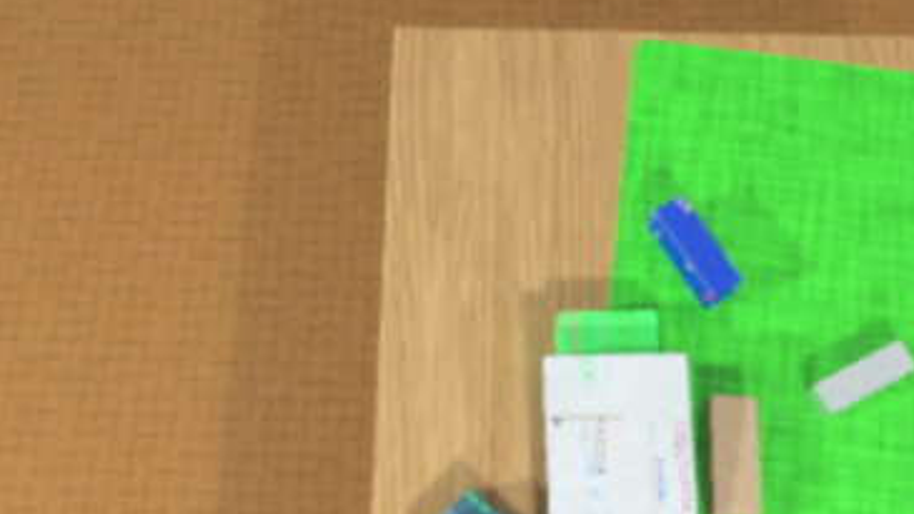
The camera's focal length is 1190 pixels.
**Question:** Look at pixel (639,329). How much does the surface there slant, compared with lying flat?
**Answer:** 0 deg

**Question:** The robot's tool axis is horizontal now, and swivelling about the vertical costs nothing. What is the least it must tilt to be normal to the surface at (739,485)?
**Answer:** 90 deg

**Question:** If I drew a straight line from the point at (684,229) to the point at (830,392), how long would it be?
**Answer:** 153 mm

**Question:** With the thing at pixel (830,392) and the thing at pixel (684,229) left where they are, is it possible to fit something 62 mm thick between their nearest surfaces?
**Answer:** yes

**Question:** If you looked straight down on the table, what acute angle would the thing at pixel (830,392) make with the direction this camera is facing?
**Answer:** 63 deg

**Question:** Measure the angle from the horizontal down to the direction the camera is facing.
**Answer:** 70 deg

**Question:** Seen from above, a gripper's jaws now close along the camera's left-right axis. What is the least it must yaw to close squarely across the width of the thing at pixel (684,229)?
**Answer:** 31 deg

